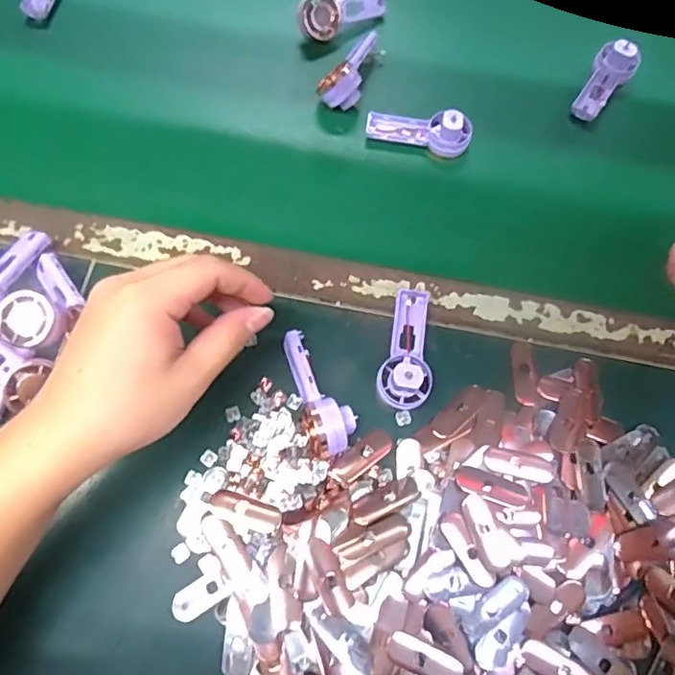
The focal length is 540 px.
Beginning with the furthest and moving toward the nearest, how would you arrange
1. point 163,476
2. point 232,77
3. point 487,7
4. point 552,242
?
1. point 487,7
2. point 232,77
3. point 552,242
4. point 163,476

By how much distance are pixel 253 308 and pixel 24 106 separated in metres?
0.366

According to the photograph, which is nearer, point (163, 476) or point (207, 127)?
point (163, 476)

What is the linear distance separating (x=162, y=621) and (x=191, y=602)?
2.1cm

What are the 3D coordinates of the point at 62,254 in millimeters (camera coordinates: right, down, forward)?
(-220, -67, 433)

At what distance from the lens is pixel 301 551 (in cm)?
36.4

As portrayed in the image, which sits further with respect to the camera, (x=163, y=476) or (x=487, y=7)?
(x=487, y=7)

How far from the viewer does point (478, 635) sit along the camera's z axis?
1.144 feet

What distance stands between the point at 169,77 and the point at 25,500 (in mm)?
419

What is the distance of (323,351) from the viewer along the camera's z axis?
0.420 metres

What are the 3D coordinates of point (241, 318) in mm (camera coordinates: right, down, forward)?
(-59, -11, 330)

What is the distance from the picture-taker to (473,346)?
16.73 inches

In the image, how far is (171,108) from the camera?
0.519 meters

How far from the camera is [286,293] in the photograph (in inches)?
17.03

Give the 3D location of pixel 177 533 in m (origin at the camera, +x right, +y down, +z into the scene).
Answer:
(-0.109, 0.134, 0.369)

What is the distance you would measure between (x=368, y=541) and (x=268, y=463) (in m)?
0.087

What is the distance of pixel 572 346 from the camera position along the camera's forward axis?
0.428 m

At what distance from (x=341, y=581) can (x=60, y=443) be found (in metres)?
0.199

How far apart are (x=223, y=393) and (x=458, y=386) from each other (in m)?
0.178

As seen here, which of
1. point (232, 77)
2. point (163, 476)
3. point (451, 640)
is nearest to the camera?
point (451, 640)

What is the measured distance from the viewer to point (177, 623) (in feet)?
1.156

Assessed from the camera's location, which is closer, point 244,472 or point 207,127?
point 244,472

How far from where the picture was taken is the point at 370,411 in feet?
1.333
